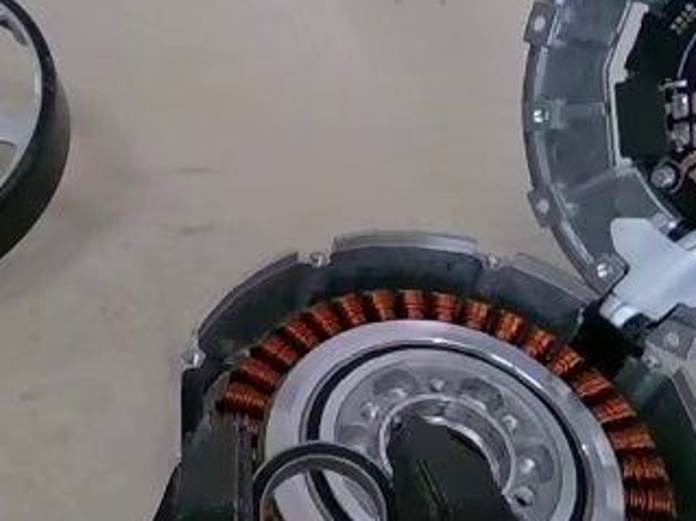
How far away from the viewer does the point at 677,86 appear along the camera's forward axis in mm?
159

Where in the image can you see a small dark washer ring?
[324,517]

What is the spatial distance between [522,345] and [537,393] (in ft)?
0.04

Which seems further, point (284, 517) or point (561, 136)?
point (561, 136)

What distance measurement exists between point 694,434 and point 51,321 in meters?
0.12

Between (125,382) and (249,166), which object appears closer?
(125,382)

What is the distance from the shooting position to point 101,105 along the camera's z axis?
0.750 feet

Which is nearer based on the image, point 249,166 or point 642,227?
point 642,227

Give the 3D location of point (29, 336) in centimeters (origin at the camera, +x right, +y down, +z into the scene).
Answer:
(-6.6, 1.6, 17.1)

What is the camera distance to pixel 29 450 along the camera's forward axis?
0.499 feet

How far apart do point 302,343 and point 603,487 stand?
55mm

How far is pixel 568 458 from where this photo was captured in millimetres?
143

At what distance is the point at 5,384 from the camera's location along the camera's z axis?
161mm

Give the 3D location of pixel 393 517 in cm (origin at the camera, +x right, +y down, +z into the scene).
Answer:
(0.5, 3.0, 10.1)

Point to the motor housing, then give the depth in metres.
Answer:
(533, 463), 0.142 metres

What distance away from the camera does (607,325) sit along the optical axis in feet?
0.53

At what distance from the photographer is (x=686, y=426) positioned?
0.15 metres

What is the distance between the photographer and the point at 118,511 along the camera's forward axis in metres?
0.15
